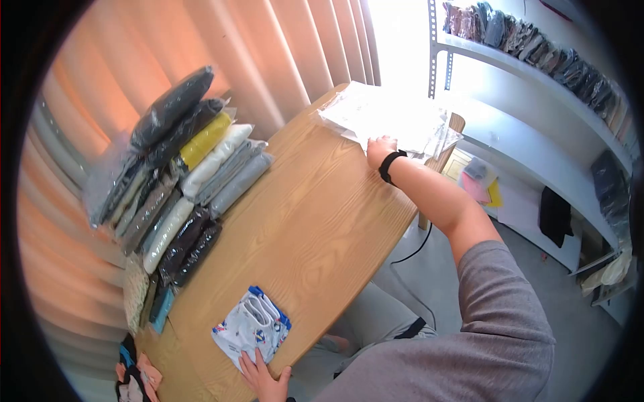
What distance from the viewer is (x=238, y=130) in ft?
1.665

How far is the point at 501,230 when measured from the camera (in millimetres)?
1039

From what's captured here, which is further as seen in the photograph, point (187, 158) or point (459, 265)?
point (187, 158)

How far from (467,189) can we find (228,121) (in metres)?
1.261

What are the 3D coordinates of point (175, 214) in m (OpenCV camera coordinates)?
(-0.419, 0.014, 0.433)

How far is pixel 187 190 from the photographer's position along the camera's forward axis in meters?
0.438

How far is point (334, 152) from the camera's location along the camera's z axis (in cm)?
60.9

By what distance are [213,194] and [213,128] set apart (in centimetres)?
19.3

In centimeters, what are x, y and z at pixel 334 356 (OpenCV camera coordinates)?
(0.6, 51.7, 59.1)

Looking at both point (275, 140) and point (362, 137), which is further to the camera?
point (275, 140)

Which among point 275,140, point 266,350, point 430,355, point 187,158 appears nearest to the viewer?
point 430,355

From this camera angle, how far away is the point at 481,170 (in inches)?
42.66

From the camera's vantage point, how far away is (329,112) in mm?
673

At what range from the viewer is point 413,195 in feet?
1.153

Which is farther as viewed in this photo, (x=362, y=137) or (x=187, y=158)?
(x=362, y=137)

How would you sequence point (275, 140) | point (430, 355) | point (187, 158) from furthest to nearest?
1. point (275, 140)
2. point (187, 158)
3. point (430, 355)

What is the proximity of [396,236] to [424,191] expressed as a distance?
0.146 metres

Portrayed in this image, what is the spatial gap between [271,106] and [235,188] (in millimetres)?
349

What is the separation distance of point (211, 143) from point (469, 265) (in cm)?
60.4

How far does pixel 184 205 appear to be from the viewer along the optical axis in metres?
0.444

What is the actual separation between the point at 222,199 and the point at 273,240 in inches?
8.34

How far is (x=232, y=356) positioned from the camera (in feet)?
1.151

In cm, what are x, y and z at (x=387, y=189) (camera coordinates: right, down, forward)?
(13.7, -4.8, 50.6)
